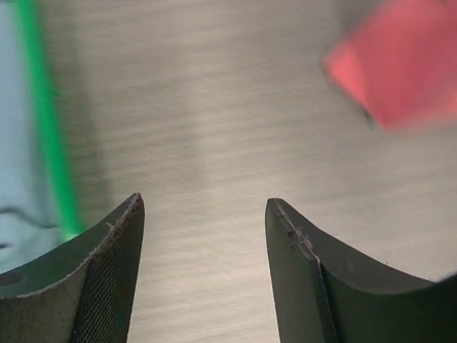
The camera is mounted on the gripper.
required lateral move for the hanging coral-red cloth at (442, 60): Right
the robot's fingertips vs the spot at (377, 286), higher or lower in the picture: Higher
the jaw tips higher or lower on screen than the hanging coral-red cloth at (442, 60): Lower
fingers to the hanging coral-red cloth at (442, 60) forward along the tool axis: 21.4 cm
